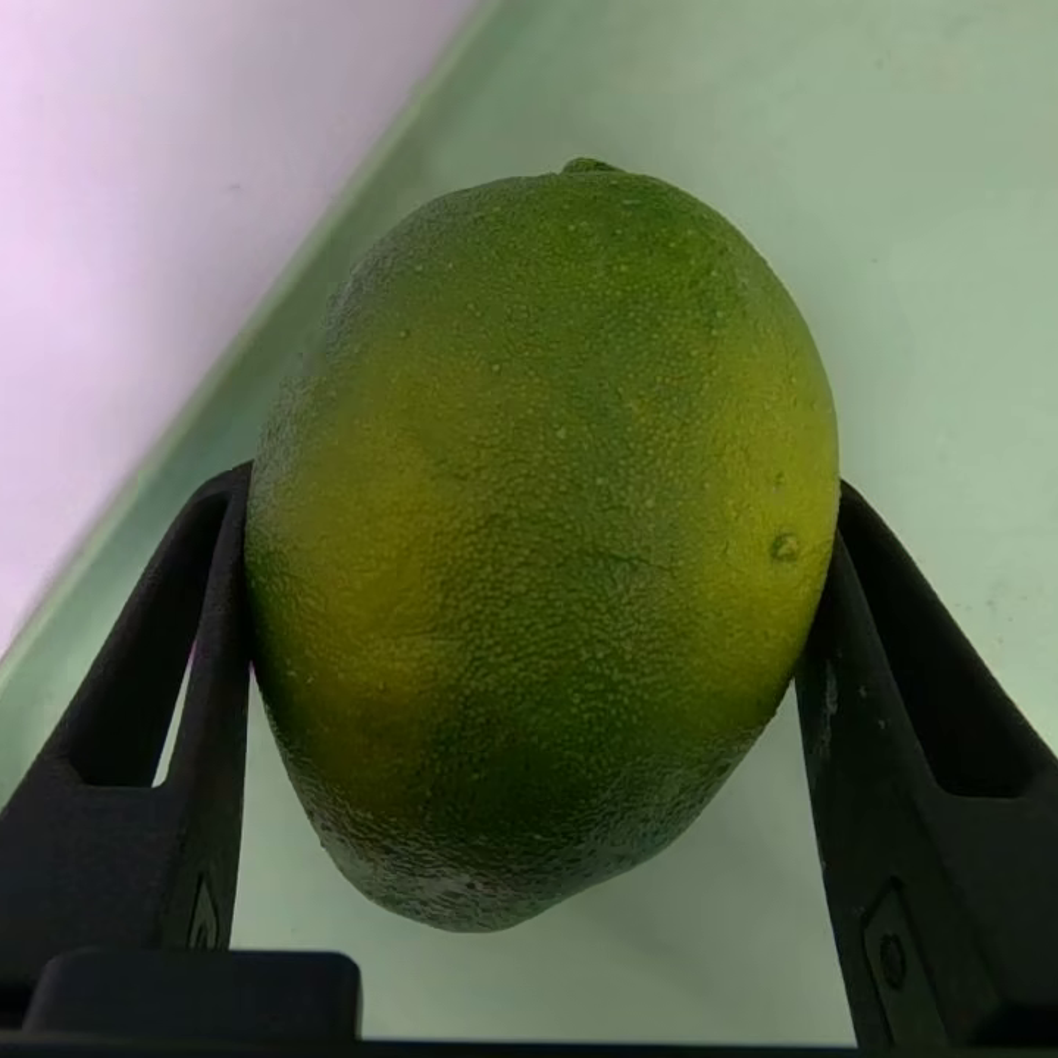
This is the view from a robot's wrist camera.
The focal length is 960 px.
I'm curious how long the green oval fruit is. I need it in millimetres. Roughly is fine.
about 85 millimetres
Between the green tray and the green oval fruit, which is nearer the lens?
the green oval fruit
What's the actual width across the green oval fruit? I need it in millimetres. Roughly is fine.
about 60 millimetres
